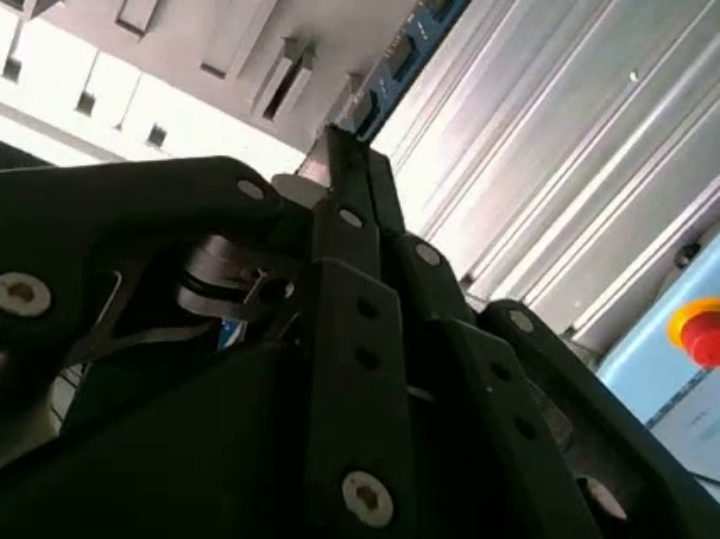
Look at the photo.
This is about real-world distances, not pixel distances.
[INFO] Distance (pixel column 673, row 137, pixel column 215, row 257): 31.4 cm.
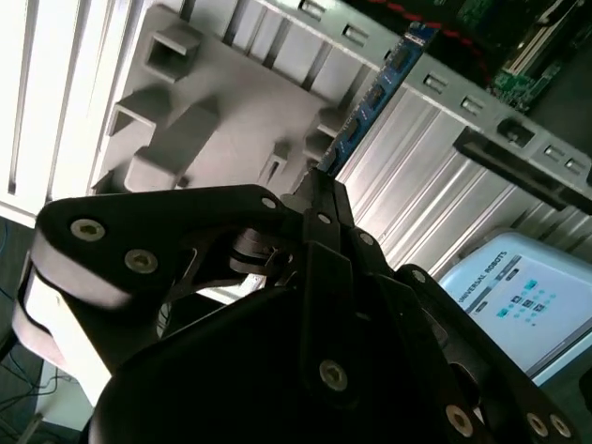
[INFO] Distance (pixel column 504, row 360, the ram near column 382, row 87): 11.2 cm.
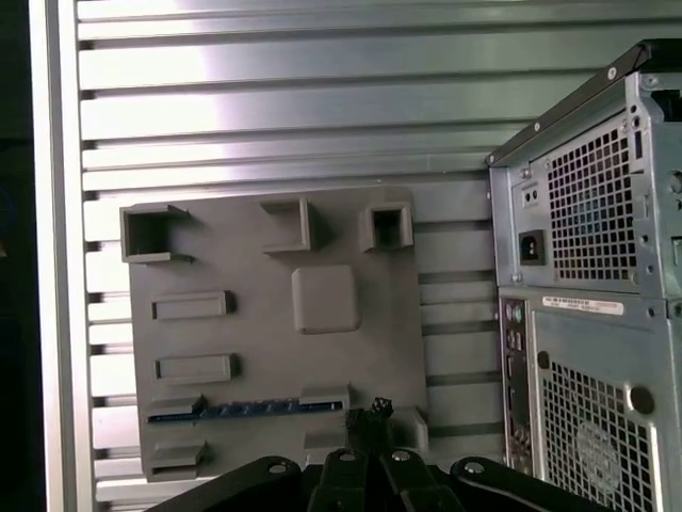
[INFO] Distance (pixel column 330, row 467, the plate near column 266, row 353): 21.7 cm.
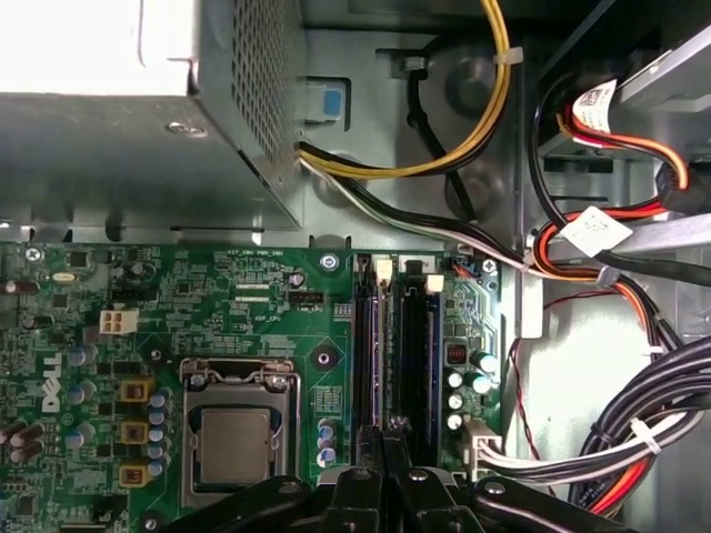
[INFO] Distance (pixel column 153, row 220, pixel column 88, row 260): 4.1 cm.
